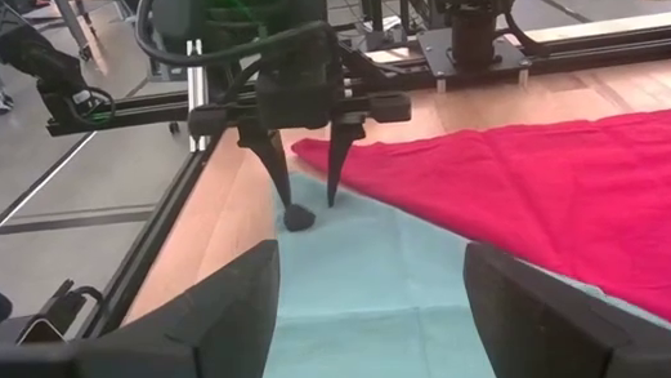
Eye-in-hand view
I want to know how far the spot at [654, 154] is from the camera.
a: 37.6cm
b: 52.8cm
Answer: a
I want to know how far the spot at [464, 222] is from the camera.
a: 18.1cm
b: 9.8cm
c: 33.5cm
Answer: c
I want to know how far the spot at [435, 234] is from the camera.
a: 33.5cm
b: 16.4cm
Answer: a
